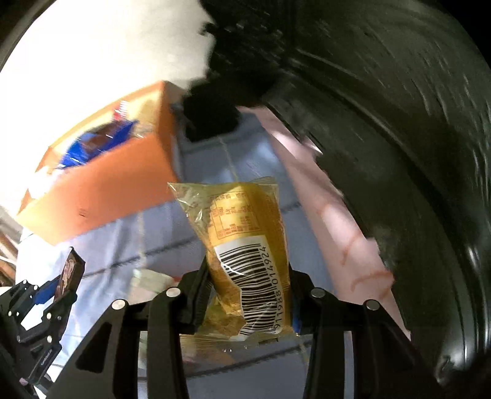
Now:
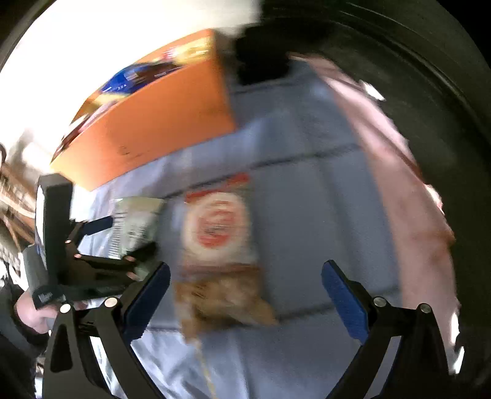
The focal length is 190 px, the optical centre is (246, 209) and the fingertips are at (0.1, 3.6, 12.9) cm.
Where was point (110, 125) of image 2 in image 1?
[72, 189]
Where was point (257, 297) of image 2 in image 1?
[211, 349]
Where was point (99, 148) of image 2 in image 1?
[62, 208]
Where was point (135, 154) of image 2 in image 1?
[94, 216]
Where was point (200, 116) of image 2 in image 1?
[151, 183]
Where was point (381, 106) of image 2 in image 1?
[321, 161]
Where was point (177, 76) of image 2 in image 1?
[129, 149]
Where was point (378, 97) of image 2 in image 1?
[318, 153]
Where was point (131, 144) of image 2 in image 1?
[90, 207]
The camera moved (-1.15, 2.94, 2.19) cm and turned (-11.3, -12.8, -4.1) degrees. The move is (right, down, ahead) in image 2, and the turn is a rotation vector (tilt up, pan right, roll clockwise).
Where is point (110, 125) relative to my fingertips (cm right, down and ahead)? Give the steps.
In image 1: (72, 189)
Lens distortion: too large to triangulate
Estimated depth ≈ 17.2 cm
Right of the camera ≈ -16.7 cm
Down from the camera ≈ -10.5 cm
Offset = (right, down, depth) − fingertips = (-16.7, -10.5, 17.2) − (0.1, 3.6, 12.9) = (-16.8, -14.1, 4.3) cm
Would closing now pinch that exact spot? no
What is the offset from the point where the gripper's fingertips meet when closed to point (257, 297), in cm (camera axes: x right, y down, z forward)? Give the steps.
In image 1: (211, 349)
Lens distortion: too large to triangulate
Estimated depth ≈ 14.6 cm
Right of the camera ≈ 0.9 cm
Down from the camera ≈ 7.4 cm
Offset = (right, down, depth) − fingertips = (0.9, 7.4, 14.6) − (0.1, 3.6, 12.9) = (0.8, 3.8, 1.7) cm
Would closing now pinch that exact spot? no
